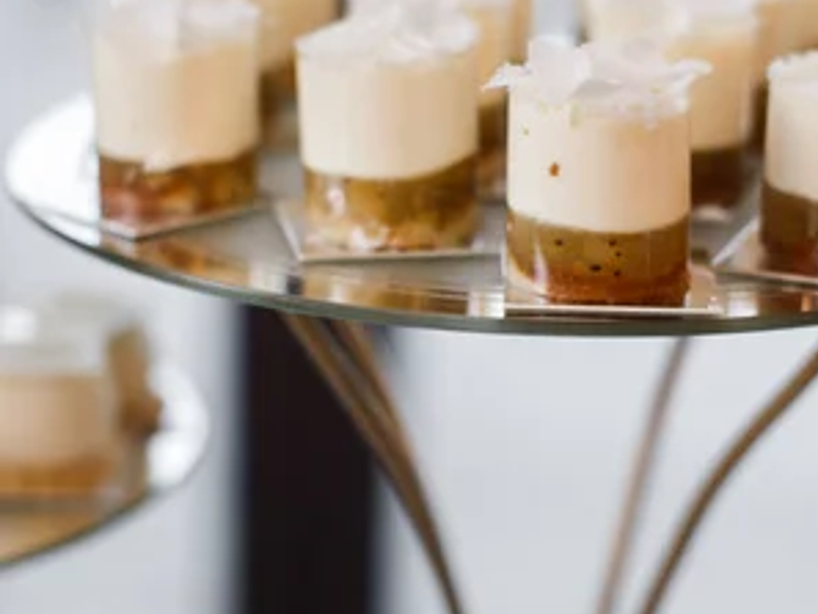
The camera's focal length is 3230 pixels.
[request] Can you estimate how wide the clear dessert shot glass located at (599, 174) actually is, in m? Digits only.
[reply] 0.046
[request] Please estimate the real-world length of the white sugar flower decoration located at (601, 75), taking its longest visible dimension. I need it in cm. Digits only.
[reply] 5.1
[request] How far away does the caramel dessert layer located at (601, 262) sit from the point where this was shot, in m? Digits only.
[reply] 0.812
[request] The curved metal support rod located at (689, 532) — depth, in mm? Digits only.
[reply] 939
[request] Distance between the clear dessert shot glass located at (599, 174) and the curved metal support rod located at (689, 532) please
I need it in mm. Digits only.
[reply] 163
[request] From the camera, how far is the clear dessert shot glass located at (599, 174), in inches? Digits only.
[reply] 32.0
